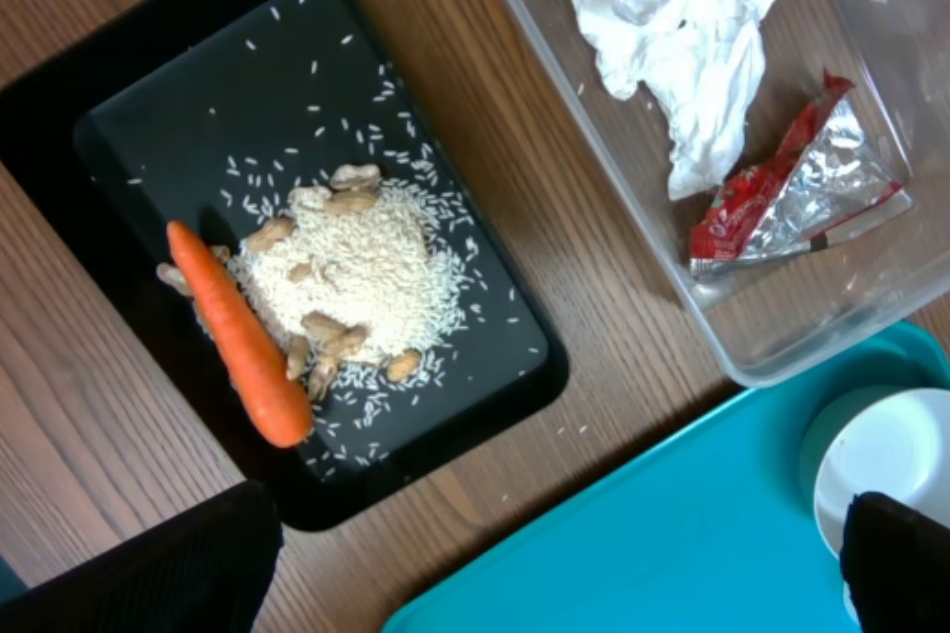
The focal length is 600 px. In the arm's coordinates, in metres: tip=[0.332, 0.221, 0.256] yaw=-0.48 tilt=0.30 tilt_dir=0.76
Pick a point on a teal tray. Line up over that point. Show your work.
Teal tray: pixel (681, 549)
Spot straight below the gripper: (519, 284)
Gap right in the picture ≈ 0.105 m
Gap up in the picture ≈ -0.176 m
Picture right, in the arm's axes = (cos(yaw), sin(yaw)) = (cos(-0.48), sin(-0.48)) = (0.887, -0.462)
Picture up, in the arm's axes = (-sin(yaw), cos(yaw)) = (0.462, 0.887)
Move = gap right × picture right + gap up × picture up = 0.105 × (0.887, -0.462) + (-0.176) × (0.462, 0.887) = (0.012, -0.205) m
New position = tip + move = (0.332, 0.221) + (0.012, -0.205) = (0.344, 0.016) m
Distance to move = √(0.012² + (-0.205)²) = 0.205 m
Lined up before the move (within 0.02 m)? 0.205 ≥ 0.02, so no
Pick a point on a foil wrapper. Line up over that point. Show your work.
Foil wrapper: pixel (807, 200)
Spot straight below the gripper: (519, 284)
Gap right in the picture ≈ 0.151 m
Gap up in the picture ≈ 0.049 m
Picture right, in the arm's axes = (cos(yaw), sin(yaw)) = (cos(-0.48), sin(-0.48)) = (0.887, -0.462)
Picture up, in the arm's axes = (-sin(yaw), cos(yaw)) = (0.462, 0.887)
Move = gap right × picture right + gap up × picture up = 0.151 × (0.887, -0.462) + 0.049 × (0.462, 0.887) = (0.157, -0.026) m
New position = tip + move = (0.332, 0.221) + (0.157, -0.026) = (0.489, 0.195) m
Distance to move = √(0.157² + (-0.026)²) = 0.159 m
Lined up before the move (within 0.02 m)? 0.159 ≥ 0.02, so no
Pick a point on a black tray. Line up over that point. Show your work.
Black tray: pixel (184, 90)
Spot straight below the gripper: (519, 284)
Gap right in the picture ≈ -0.178 m
Gap up in the picture ≈ 0.106 m
Picture right, in the arm's axes = (cos(yaw), sin(yaw)) = (cos(-0.48), sin(-0.48)) = (0.887, -0.462)
Picture up, in the arm's axes = (-sin(yaw), cos(yaw)) = (0.462, 0.887)
Move = gap right × picture right + gap up × picture up = -0.178 × (0.887, -0.462) + 0.106 × (0.462, 0.887) = (-0.109, 0.176) m
New position = tip + move = (0.332, 0.221) + (-0.109, 0.176) = (0.223, 0.397) m
Distance to move = √((-0.109)² + 0.176²) = 0.207 m
Lined up before the move (within 0.02 m)? 0.207 ≥ 0.02, so no
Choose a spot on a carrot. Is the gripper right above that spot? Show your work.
Carrot: pixel (274, 397)
Spot straight below the gripper: (519, 284)
Gap right in the picture ≈ -0.135 m
Gap up in the picture ≈ -0.058 m
Picture right, in the arm's axes = (cos(yaw), sin(yaw)) = (cos(-0.48), sin(-0.48)) = (0.887, -0.462)
Picture up, in the arm's axes = (-sin(yaw), cos(yaw)) = (0.462, 0.887)
Move = gap right × picture right + gap up × picture up = -0.135 × (0.887, -0.462) + (-0.058) × (0.462, 0.887) = (-0.147, 0.011) m
New position = tip + move = (0.332, 0.221) + (-0.147, 0.011) = (0.185, 0.232) m
Distance to move = √((-0.147)² + 0.011²) = 0.147 m
Lined up (within 0.02 m)? 0.147 ≥ 0.02, so no
